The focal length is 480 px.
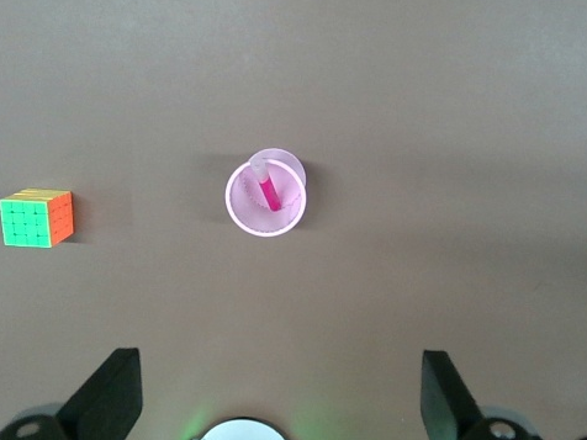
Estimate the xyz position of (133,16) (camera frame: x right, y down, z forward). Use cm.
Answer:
(-19.7, -25.2, 58.5)

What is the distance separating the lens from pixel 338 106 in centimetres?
59.9

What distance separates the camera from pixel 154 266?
679 millimetres

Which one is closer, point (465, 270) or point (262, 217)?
point (262, 217)

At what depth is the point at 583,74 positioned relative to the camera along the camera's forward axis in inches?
22.35

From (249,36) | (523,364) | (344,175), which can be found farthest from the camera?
(523,364)

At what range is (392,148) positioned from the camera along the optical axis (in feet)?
2.00

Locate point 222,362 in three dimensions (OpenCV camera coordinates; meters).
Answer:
(-0.104, 0.210, 0.716)

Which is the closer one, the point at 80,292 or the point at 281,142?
the point at 281,142

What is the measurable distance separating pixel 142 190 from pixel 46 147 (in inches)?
5.42

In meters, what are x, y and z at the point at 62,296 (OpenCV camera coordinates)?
(-0.332, 0.109, 0.702)

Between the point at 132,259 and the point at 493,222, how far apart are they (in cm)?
49.8

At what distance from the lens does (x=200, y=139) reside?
2.045 feet

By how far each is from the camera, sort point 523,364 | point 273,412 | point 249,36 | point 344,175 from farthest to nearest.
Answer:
point 273,412, point 523,364, point 344,175, point 249,36

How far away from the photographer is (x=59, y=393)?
75.0 centimetres

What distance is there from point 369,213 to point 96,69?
0.40m

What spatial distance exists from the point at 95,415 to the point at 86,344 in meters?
0.66

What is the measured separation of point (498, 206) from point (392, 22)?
0.28m

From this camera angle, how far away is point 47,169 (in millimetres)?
649

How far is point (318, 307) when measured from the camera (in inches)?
26.79

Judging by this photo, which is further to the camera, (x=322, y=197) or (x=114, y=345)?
(x=114, y=345)

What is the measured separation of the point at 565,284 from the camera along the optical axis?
25.46 inches

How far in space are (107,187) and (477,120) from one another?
49.4 centimetres
